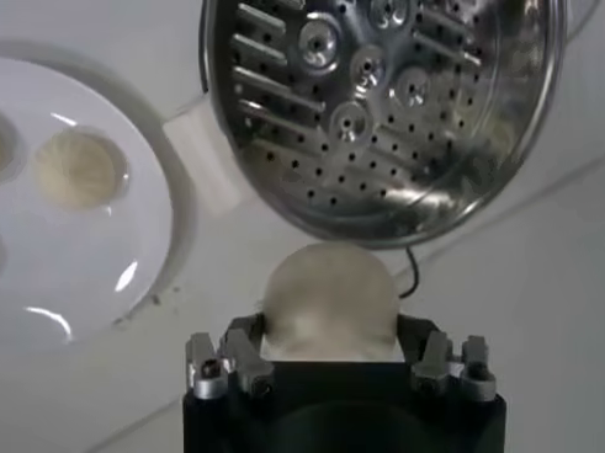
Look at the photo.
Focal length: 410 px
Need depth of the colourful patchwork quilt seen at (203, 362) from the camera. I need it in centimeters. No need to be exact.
No colourful patchwork quilt visible
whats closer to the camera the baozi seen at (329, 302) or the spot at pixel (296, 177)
The baozi seen at (329, 302)
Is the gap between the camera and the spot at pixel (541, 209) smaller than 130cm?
Yes
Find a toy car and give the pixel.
Toy car not found
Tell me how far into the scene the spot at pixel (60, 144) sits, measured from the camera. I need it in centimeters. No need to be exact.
43cm
